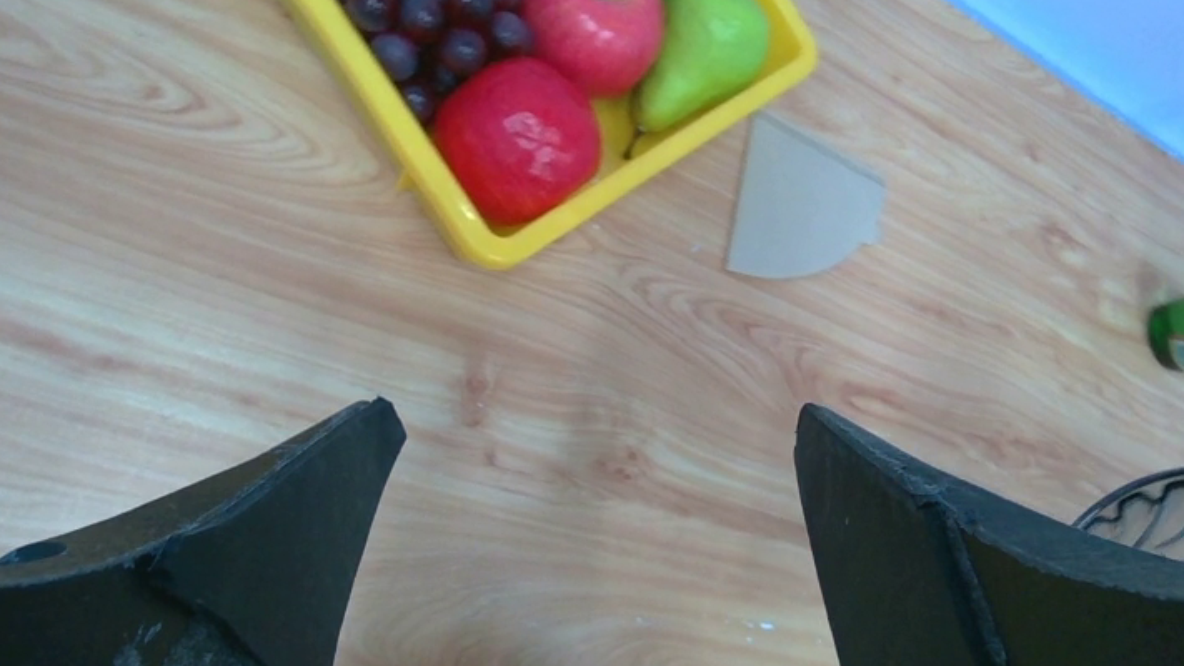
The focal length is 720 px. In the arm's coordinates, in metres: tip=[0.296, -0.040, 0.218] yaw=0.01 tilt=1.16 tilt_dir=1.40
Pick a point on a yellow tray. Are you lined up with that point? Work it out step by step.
Yellow tray: pixel (490, 245)
Going straight down, the gripper lands at: (415, 464)
Error right in the image ≈ 0.016 m
Error up in the image ≈ 0.090 m
Image right, in the arm's axes = (cos(yaw), sin(yaw)) = (cos(0.01), sin(0.01)) = (1.000, 0.010)
Image up, in the arm's axes = (-sin(yaw), cos(yaw)) = (-0.010, 1.000)
Move = error right · image right + error up · image up = 0.016 · (1.000, 0.010) + 0.090 · (-0.010, 1.000) = (0.015, 0.090) m
New position = tip + move = (0.296, -0.040) + (0.015, 0.090) = (0.311, 0.050) m
Length of the move = √(0.015² + 0.090²) = 0.091 m
Lined up (within 0.02 m)? 0.091 ≥ 0.02, so no
